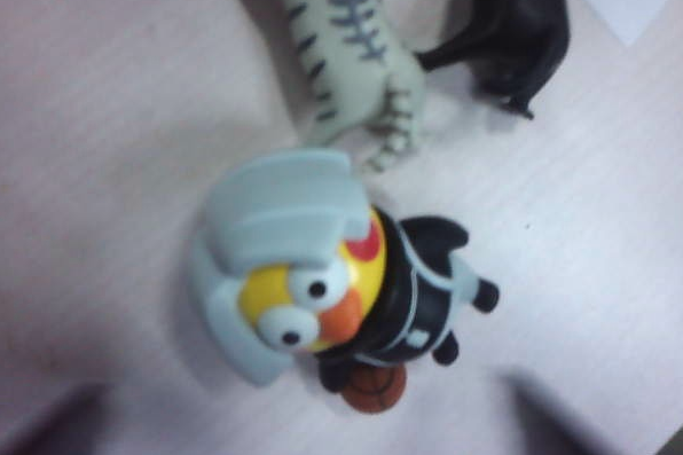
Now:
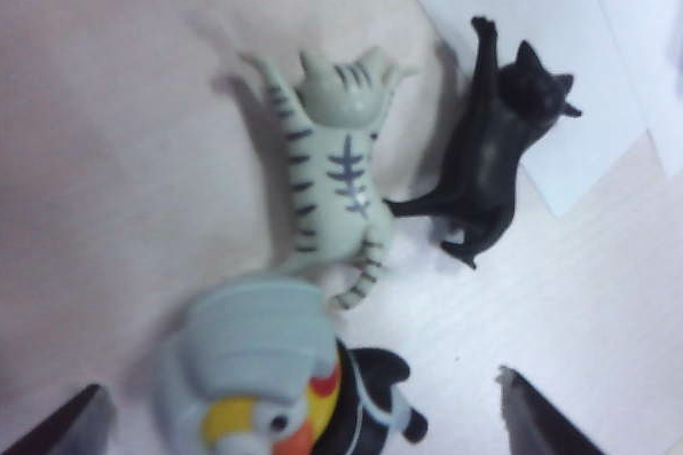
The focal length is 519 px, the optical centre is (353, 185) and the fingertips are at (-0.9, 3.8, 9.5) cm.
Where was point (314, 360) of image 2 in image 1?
[344, 219]
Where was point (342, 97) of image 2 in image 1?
out of view
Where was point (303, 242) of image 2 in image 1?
[319, 109]
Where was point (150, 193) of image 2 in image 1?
[148, 85]
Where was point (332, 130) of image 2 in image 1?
out of view
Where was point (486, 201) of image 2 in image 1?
[532, 22]
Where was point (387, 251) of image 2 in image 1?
[422, 109]
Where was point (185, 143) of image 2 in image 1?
[171, 23]
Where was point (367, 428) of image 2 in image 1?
[425, 293]
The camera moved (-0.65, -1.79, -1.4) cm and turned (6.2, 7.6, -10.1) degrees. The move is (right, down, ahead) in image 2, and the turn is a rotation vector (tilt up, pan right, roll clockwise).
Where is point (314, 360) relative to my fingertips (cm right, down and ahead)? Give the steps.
Match in image 1: (344, 219)
Lens distortion: small
Without the rotation = (344, 219) rotated by (-6.2, -7.6, 10.1) degrees = (263, 268)
Disparity in y = 268 - 360 = -92 px
Pixels from centre = 268 - 185 = 83 px
Depth = (focal length · move down - pixels from centre · move ahead) / disparity = (519 · (-1.79) - 83 · (-1.4)) / (-92) = (-929.01 - (-116.2)) / (-92) = -812.81 / (-92) = 8.8 cm
Right of the camera = (x - centre x) · depth / focal length = (314 - 353) · 8.8 / 519 = -0.7 cm
Down from the camera = (y - centre y) · depth / focal length = (360 - 185) · 8.8 / 519 = 3.0 cm
From the fingertips = (right, down, depth) - fingertips = (-0.7, 3.0, 8.8) - (-0.9, 3.8, 9.5) = (0.2, -0.8, -0.7) cm
Between the fingers? maybe
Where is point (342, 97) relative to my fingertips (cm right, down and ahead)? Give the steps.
Match in image 1: out of view, so can't triangulate
Estimated depth ≈ 10.9 cm
Right of the camera = (x - centre x) · depth / focal length = (342 - 353) · 10.9 / 519 = -0.2 cm
Down from the camera = (y - centre y) · depth / focal length = (97 - 185) · 10.9 / 519 = -1.8 cm
From the fingertips = (right, down, depth) - fingertips = (-0.2, -1.8, 10.9) - (-0.9, 3.8, 9.5) = (0.7, -5.6, 1.4) cm
Between the fingers? no
